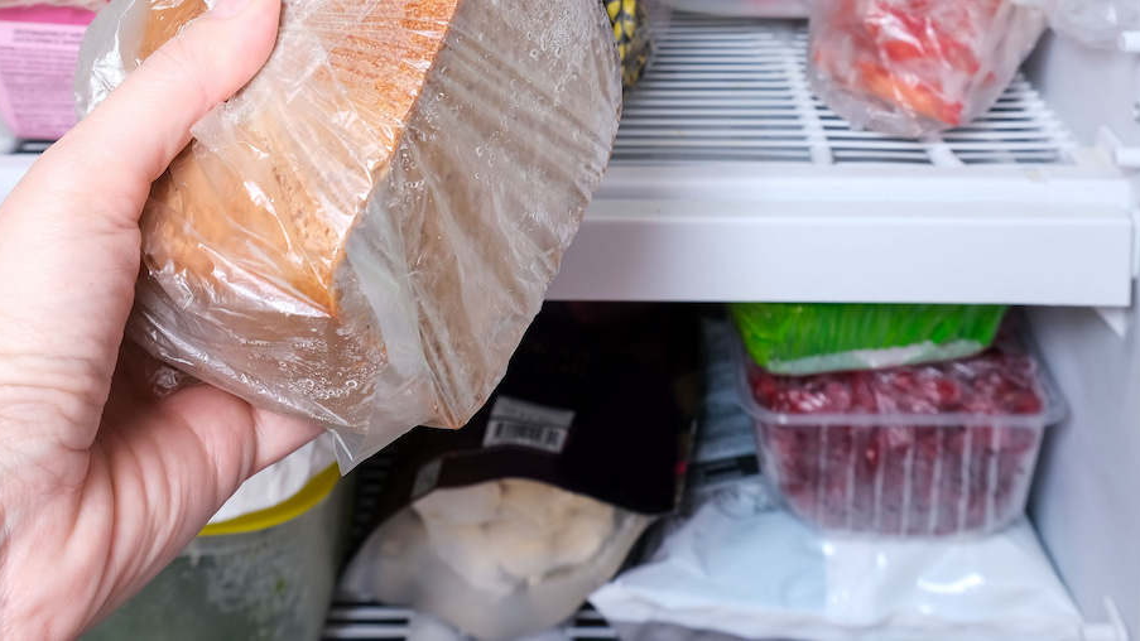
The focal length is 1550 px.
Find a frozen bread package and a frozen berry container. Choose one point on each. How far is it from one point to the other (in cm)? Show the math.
Frozen bread package: at (373, 158), depth ≈ 39.7 cm
Frozen berry container: at (905, 443), depth ≈ 66.0 cm
Offset in the image plane ≈ 23.6 cm
Depth offset = 66.0 - 39.7 = 26.3 cm
Straight-line distance = sqrt(offset in the image plane^2 + depth offset^2) = sqrt(23.6^2 + 26.3^2) = 35.3 cm
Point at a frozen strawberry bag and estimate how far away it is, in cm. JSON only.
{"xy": [975, 8], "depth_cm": 61.3}
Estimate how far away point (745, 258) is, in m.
0.551
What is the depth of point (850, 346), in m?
0.648
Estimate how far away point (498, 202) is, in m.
0.434
